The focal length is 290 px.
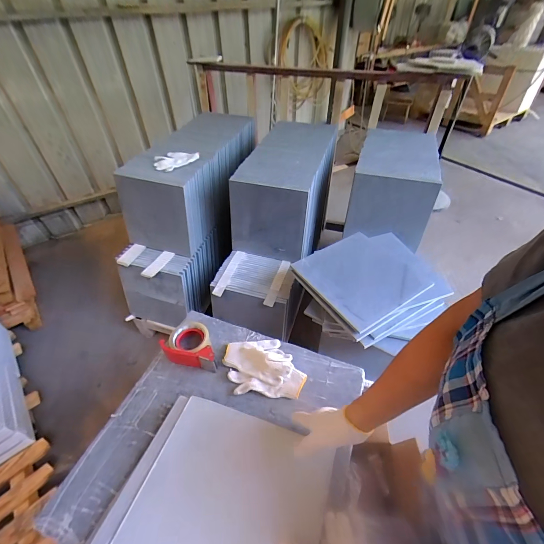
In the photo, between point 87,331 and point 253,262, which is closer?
point 253,262

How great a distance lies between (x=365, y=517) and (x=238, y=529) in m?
0.312

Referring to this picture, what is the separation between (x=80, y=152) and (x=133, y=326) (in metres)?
1.365

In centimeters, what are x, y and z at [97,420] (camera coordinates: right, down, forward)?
(-76.0, 64.7, 125.4)

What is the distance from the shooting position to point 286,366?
2.196 feet

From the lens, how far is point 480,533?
186 mm

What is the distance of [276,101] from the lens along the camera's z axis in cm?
233.4

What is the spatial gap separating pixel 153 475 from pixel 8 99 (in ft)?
7.404

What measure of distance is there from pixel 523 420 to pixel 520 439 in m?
0.012

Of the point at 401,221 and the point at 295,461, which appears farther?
the point at 401,221

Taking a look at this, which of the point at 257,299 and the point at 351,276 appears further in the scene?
the point at 257,299

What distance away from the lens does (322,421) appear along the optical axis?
0.512 m

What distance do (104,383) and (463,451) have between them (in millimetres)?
1530

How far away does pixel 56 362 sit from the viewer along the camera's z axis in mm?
1420

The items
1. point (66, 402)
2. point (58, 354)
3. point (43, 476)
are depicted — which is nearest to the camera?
point (43, 476)

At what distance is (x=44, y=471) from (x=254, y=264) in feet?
3.370

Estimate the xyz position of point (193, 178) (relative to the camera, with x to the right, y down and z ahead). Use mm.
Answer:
(-319, -381, 1171)

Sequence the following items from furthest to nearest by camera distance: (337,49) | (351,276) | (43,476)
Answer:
(337,49) → (43,476) → (351,276)

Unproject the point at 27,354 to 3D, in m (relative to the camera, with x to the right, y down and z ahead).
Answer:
(-1.193, 0.402, 1.406)

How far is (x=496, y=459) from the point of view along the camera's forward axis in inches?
7.25

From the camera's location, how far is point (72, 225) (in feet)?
7.420

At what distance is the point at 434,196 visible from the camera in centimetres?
110.2

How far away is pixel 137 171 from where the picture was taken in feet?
3.787
